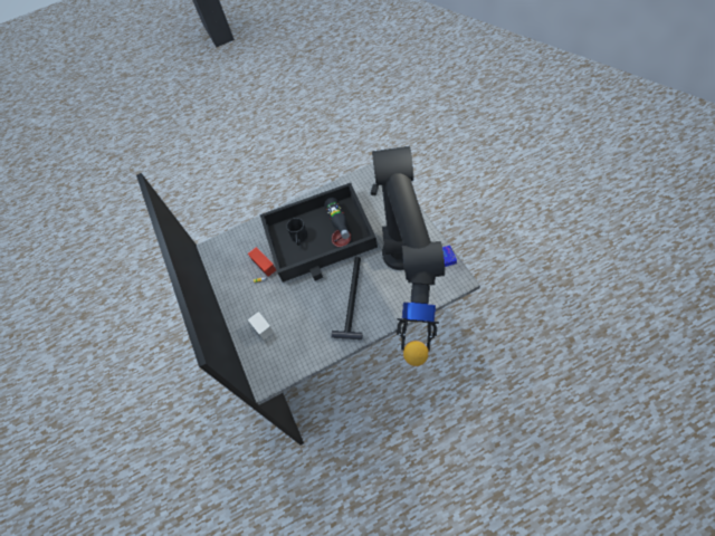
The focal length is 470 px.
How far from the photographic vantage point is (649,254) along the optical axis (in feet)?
8.20

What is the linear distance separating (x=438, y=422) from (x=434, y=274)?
1.09 metres

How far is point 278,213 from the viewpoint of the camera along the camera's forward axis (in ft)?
6.36

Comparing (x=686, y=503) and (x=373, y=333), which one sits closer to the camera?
(x=373, y=333)

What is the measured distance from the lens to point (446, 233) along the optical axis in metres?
2.72

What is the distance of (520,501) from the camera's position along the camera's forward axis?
2.00 meters

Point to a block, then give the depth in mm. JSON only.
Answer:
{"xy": [260, 325], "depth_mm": 1691}

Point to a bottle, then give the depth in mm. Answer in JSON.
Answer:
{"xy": [336, 217], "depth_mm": 1840}

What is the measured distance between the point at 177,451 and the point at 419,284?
1627mm

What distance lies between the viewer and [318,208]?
1995 mm

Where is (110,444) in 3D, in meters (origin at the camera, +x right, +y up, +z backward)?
(-1.235, -0.883, -2.338)

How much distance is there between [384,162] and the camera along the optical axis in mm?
1385

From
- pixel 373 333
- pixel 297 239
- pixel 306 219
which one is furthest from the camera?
pixel 306 219

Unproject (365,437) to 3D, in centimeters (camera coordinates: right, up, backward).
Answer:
(3.9, -79.7, -220.8)

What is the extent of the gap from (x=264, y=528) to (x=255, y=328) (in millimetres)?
1006

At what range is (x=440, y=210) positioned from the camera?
2.81m

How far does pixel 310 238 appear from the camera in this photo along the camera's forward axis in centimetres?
192.2

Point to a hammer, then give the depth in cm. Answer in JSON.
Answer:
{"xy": [351, 307], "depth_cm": 171.7}

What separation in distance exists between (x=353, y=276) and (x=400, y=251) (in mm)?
206

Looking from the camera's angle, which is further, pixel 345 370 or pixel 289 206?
pixel 345 370
